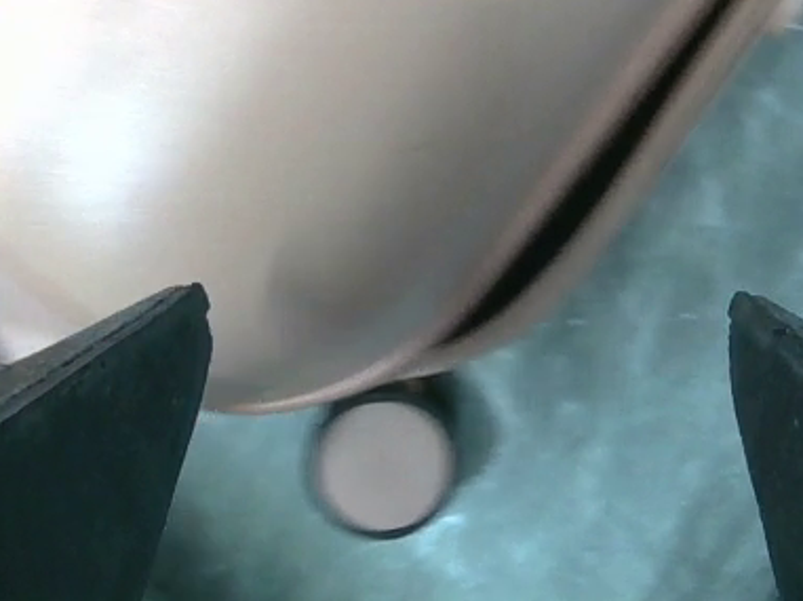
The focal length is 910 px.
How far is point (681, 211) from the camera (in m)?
0.37
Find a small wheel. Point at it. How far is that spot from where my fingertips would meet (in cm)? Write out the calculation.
Where the fingertips would meet: at (463, 304), depth ≈ 14.9 cm
Small wheel: at (382, 467), depth ≈ 32.4 cm
Ahead = object depth - fingertip depth = 32.4 - 14.9 = 17.5 cm
Right of the fingertips ≈ -3.6 cm
Down from the fingertips ≈ 7.8 cm
Total distance = √(ahead² + right² + down²) = √(17.5² + (-3.6)² + 7.8²) = 19.5 cm
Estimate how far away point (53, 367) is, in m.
0.10
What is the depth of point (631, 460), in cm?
36.0
